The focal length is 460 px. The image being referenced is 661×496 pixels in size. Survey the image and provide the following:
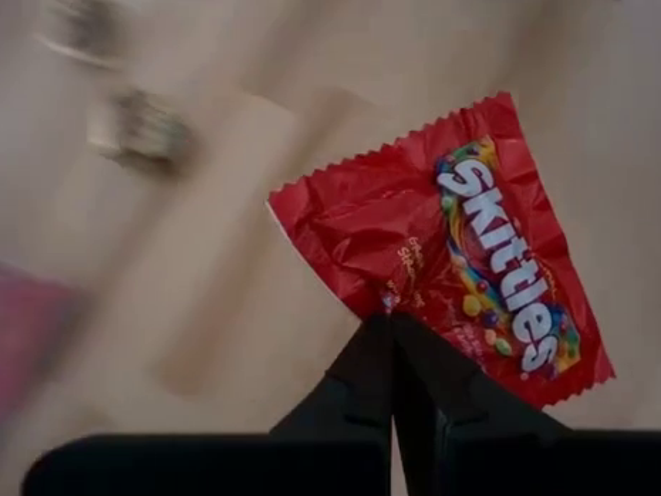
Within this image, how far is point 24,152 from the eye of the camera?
298 millimetres

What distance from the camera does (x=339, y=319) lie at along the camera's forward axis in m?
0.248

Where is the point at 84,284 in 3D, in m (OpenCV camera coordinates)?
(-0.144, 0.022, 0.271)

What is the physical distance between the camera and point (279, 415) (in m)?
0.239

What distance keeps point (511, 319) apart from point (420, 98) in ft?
0.627

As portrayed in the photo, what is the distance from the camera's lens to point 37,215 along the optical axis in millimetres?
286

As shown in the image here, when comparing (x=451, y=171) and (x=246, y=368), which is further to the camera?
(x=246, y=368)

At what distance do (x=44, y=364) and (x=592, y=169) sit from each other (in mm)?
324

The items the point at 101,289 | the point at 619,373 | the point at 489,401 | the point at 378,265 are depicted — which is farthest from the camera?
the point at 101,289

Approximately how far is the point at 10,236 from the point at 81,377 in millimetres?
102

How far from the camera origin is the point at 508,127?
12.1 centimetres

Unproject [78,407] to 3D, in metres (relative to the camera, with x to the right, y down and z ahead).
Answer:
(-0.139, 0.088, 0.254)

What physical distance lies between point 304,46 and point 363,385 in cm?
26.7

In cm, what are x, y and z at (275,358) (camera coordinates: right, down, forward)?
(-3.0, 5.9, 24.7)

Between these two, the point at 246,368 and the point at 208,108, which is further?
the point at 208,108

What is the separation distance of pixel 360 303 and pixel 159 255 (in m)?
0.191

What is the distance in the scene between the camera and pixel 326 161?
270 millimetres

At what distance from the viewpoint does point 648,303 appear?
0.229 meters

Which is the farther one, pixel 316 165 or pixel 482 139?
pixel 316 165

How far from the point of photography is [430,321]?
11.1cm

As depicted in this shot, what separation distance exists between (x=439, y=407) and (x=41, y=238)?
0.291 m

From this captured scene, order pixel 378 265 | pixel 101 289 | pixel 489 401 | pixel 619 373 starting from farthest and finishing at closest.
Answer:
pixel 101 289
pixel 619 373
pixel 378 265
pixel 489 401

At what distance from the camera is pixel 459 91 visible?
27.0 centimetres
